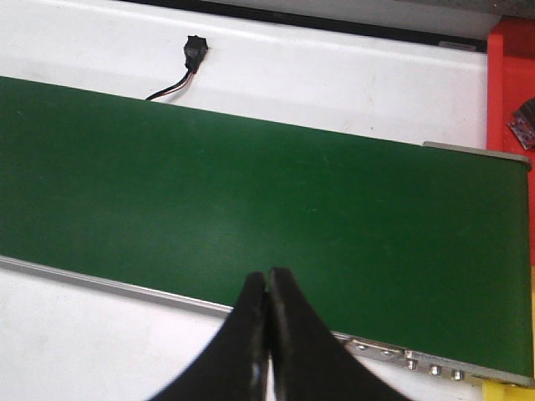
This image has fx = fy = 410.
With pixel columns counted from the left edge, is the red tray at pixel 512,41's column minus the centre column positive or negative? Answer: positive
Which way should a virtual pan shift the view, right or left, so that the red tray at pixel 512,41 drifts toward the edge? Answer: left
